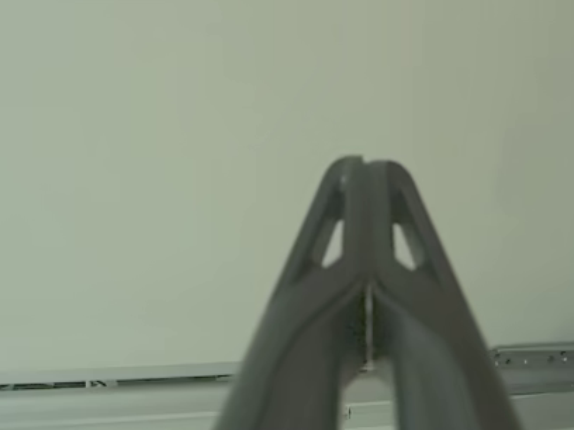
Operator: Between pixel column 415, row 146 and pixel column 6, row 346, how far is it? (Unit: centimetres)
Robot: The distance is about 54.6 centimetres.
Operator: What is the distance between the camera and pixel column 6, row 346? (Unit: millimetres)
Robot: I'd say 881 millimetres.
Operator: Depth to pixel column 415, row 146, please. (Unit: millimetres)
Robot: Estimated at 729 millimetres.
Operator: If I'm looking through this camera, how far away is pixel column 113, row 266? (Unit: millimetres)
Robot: Around 812 millimetres.
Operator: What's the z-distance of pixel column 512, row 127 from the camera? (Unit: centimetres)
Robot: Estimated at 71.6 centimetres.
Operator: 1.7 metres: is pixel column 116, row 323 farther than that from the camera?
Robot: no
